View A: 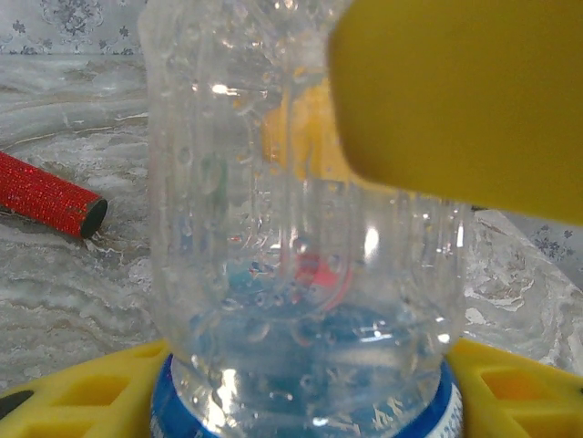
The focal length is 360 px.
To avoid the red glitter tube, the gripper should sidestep right.
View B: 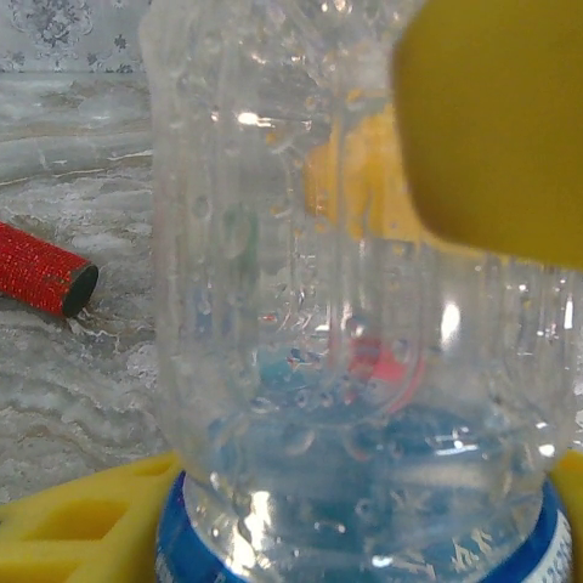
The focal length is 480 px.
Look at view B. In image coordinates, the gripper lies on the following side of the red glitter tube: right.
